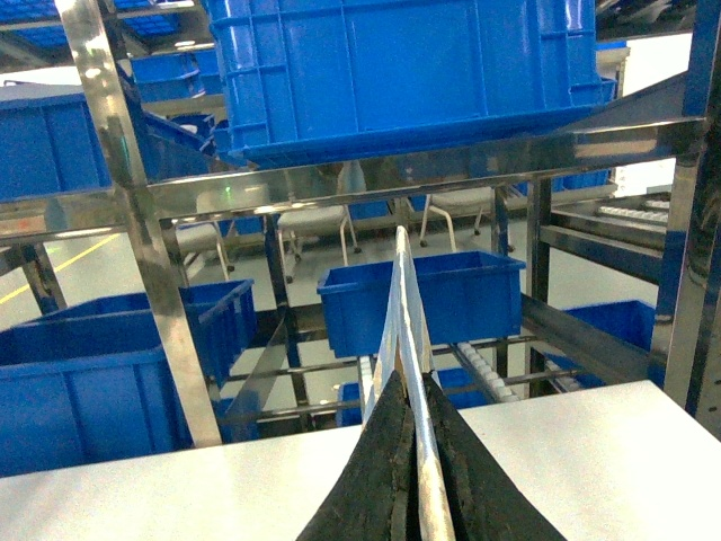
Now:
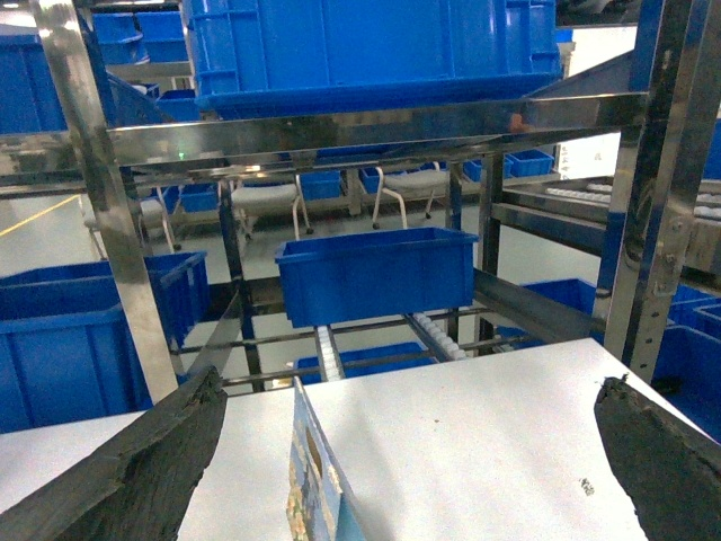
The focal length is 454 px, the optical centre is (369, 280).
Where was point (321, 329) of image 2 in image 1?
[363, 360]
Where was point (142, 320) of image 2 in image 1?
[182, 363]
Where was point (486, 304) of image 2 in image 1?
[535, 333]
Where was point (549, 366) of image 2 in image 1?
[601, 417]
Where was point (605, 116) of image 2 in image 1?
[656, 146]
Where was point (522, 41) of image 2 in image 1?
[559, 74]
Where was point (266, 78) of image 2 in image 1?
[295, 128]
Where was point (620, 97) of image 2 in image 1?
[672, 125]
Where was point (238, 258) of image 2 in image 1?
[283, 285]
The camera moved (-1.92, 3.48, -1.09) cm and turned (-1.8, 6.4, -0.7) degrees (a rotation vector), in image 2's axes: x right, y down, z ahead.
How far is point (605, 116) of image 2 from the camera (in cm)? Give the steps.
Match in image 1: (656, 146)
Lens distortion: small
Corrected for the turn = (656, 146) rotated by (1.8, -6.4, 0.7) degrees = (593, 142)
Shift in y = 142 - 116 = 26 px
Pixels from centre = 142 - 280 = -138 px
Depth = (focal length * move down - pixels from centre * move ahead) / shift = (454 * 3.48 - (-138) * (-1.09)) / 26 = (1579.92 - 150.42) / 26 = 1429.5 / 26 = 55.0 cm
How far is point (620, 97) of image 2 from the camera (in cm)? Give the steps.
Match in image 1: (672, 125)
Lens distortion: small
Corrected for the turn = (672, 125) rotated by (1.8, -6.4, 0.7) degrees = (608, 123)
Shift in y = 123 - 97 = 26 px
Pixels from centre = 123 - 280 = -157 px
Depth = (focal length * move down - pixels from centre * move ahead) / shift = (454 * 3.48 - (-157) * (-1.09)) / 26 = (1579.92 - 171.13) / 26 = 1408.79 / 26 = 54.2 cm
